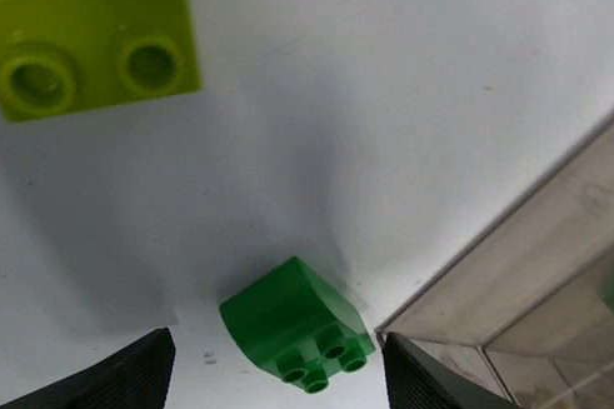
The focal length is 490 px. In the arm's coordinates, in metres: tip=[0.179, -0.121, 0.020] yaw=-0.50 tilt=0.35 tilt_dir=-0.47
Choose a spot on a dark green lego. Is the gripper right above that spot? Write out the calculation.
Dark green lego: at (296, 338)
Where the gripper would land: (274, 334)
Offset right in the picture ≈ 0.006 m
Offset up in the picture ≈ -0.001 m
Picture right, in the arm's axes = (cos(yaw), sin(yaw)) = (cos(-0.50), sin(-0.50)) = (0.878, -0.479)
Picture up, in the arm's axes = (-sin(yaw), cos(yaw)) = (0.479, 0.878)
Move = offset right · picture right + offset up · picture up = 0.006 · (0.878, -0.479) + (-0.001) · (0.479, 0.878) = (0.005, -0.004) m
Target = tip + move = (0.179, -0.121) + (0.005, -0.004) = (0.184, -0.125) m
Length of the move = √(0.005² + (-0.004)²) = 0.006 m
Lined up (within 0.02 m)? 0.006 < 0.02, so yes
